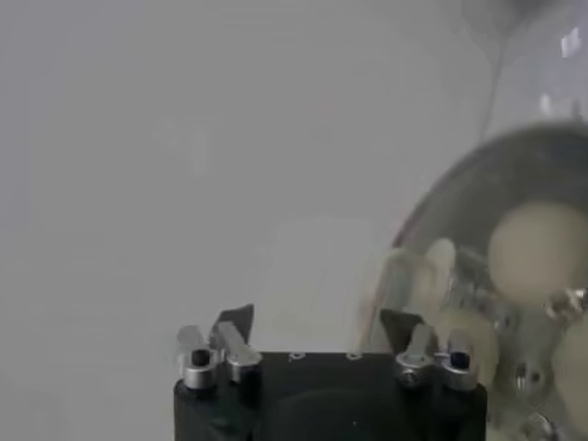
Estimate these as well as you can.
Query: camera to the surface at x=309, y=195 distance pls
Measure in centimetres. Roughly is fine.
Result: roughly 62 centimetres
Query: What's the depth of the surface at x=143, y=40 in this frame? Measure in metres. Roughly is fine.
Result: roughly 0.57 metres
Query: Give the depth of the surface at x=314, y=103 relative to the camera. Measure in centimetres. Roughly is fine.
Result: roughly 64 centimetres
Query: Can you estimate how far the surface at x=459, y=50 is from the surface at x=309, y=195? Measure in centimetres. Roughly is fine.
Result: roughly 43 centimetres
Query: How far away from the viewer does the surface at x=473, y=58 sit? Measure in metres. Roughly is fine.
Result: roughly 0.75 metres
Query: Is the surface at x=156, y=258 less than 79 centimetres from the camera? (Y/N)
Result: Y
